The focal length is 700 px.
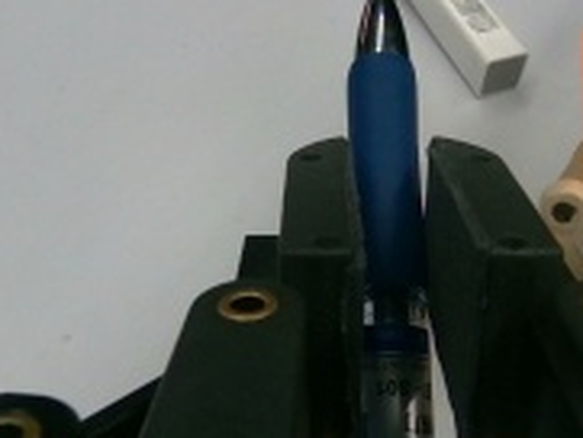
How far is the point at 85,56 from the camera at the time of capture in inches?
11.67

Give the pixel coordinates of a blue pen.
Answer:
[388,136]

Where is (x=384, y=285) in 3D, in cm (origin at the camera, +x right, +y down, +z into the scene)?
(1.3, 0.9, 9.5)

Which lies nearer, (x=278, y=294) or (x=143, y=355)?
(x=278, y=294)

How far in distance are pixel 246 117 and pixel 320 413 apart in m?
0.20

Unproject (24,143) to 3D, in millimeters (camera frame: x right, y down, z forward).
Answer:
(-99, -28, 266)

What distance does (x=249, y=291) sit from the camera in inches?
2.82

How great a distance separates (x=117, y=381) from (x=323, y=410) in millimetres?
139

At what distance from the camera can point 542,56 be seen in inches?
11.55

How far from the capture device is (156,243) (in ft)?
0.77

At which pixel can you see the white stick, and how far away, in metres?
[458, 11], 0.280 metres

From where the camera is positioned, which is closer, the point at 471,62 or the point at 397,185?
the point at 397,185

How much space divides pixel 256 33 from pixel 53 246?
130 millimetres

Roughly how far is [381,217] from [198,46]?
22.2 centimetres

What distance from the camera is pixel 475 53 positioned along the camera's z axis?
0.883 ft

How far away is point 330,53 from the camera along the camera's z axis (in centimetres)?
29.6

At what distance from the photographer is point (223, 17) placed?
0.31m

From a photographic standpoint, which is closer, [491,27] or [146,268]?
[146,268]

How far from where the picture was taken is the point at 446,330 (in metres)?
0.09
